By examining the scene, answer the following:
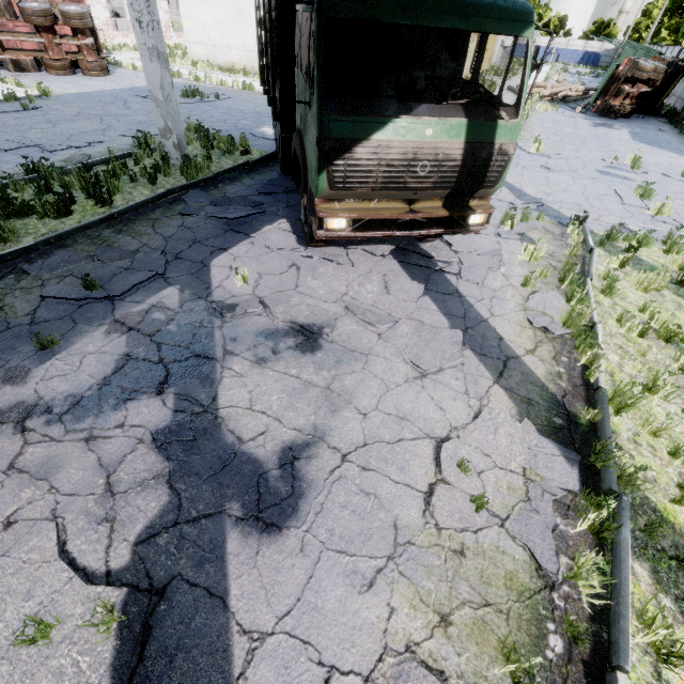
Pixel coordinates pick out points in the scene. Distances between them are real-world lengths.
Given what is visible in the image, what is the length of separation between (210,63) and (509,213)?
1032 inches

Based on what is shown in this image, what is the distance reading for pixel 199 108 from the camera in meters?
15.0

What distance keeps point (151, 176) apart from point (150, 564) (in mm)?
8599

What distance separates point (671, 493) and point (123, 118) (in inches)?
708

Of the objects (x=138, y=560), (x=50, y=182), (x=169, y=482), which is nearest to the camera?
(x=138, y=560)

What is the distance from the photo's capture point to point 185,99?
627 inches

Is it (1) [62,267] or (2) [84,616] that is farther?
(1) [62,267]

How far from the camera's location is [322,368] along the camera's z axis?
4.48 m

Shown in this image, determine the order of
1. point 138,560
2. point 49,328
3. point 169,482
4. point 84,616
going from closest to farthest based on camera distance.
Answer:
point 84,616 < point 138,560 < point 169,482 < point 49,328

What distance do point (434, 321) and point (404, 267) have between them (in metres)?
1.52

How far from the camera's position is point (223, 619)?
8.45 feet

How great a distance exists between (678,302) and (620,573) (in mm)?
5811

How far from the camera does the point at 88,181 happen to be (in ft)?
24.5

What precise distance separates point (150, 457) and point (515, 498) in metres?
3.68

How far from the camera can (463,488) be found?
3395 mm

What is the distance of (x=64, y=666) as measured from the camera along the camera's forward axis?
2279 mm

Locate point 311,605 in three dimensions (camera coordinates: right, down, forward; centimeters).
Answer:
(-24, 206, 268)

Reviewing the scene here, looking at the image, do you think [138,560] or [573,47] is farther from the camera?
[573,47]

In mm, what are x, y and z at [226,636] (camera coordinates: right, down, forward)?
(-850, 2159, 2508)

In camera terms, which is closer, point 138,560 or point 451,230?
point 138,560

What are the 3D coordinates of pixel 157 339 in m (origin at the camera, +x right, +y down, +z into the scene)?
(-2.50, -0.04, 4.64)

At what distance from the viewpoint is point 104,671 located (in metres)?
2.26

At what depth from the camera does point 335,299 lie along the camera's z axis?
18.4ft
